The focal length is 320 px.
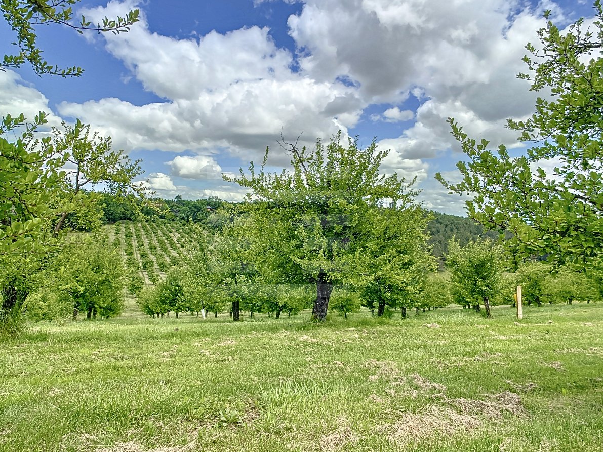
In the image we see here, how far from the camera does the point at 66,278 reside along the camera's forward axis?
1435 cm

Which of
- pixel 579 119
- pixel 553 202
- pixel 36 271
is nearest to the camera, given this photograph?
pixel 553 202

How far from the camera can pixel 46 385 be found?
6540 mm

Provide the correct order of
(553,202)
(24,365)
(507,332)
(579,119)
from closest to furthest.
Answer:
(553,202) < (579,119) < (24,365) < (507,332)

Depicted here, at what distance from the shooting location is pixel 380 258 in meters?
18.5

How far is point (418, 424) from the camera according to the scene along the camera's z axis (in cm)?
525

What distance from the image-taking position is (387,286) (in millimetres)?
29067

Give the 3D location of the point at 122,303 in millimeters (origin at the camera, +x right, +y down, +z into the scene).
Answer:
(-25912, 11250, 43615)

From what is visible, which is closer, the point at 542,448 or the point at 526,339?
the point at 542,448

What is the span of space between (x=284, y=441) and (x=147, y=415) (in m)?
2.44

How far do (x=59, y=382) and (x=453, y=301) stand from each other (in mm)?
61752

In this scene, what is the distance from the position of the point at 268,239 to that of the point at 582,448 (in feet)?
49.3

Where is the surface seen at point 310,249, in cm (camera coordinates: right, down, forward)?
(39, 134, 1760)

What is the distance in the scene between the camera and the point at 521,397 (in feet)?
23.0

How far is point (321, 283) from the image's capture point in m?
19.4

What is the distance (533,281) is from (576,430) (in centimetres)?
5111

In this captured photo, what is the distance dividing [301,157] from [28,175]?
1781 cm

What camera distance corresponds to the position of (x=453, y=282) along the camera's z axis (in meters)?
36.8

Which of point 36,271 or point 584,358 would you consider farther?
point 36,271

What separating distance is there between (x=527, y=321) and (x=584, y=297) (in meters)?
44.1

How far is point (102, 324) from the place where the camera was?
24.2 m

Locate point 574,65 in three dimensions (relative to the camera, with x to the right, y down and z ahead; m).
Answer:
(5.44, -3.22, 6.86)
